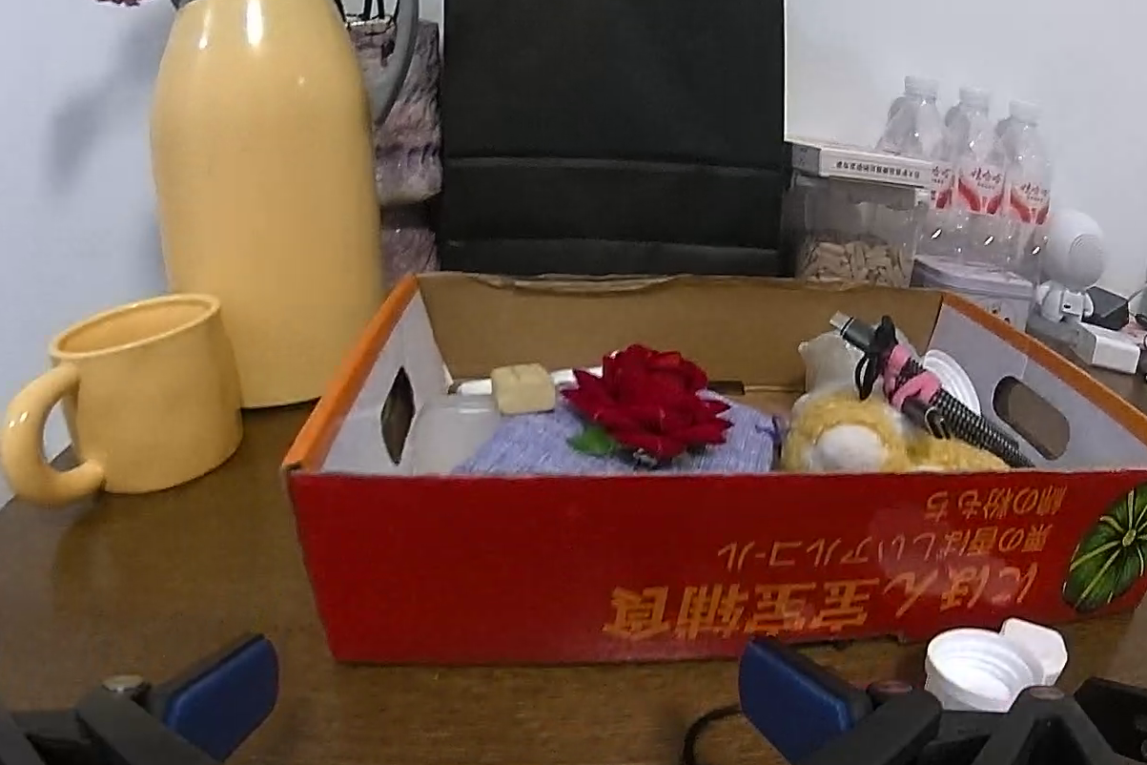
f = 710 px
The span of the red rose seen at column 649, row 403 from edge to edge is 50 millimetres.
The camera is separated from the yellow jug seen at column 268, row 110 by 332 millimetres.
The distance of the red rose seen at column 649, row 403 from the purple cloth seen at column 527, row 442 is about 46 millimetres.
